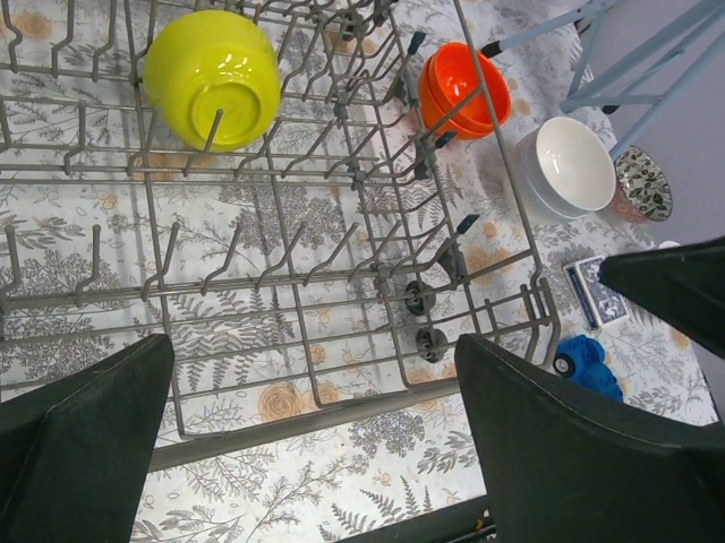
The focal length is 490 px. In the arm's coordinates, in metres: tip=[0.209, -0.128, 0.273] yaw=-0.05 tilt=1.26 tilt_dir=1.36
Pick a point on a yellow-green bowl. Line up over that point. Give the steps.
Yellow-green bowl: at (210, 59)
Going straight down, the gripper lands at: (174, 407)
Error right in the picture ≈ -0.017 m (measured parallel to the ground, though from here the point appears right of the landing spot)
Error up in the picture ≈ 0.236 m
Picture right, in the arm's axes = (cos(yaw), sin(yaw)) = (cos(-0.05), sin(-0.05)) = (0.999, -0.050)
Picture up, in the arm's axes = (-sin(yaw), cos(yaw)) = (0.050, 0.999)
Move = error right · picture right + error up · picture up = -0.017 · (0.999, -0.050) + 0.236 · (0.050, 0.999) = (-0.005, 0.237) m
New position = tip + move = (0.209, -0.128) + (-0.005, 0.237) = (0.204, 0.109) m
Distance to move = √((-0.005)² + 0.237²) = 0.237 m
Lined up already (within 0.02 m)? 0.237 ≥ 0.02, so no
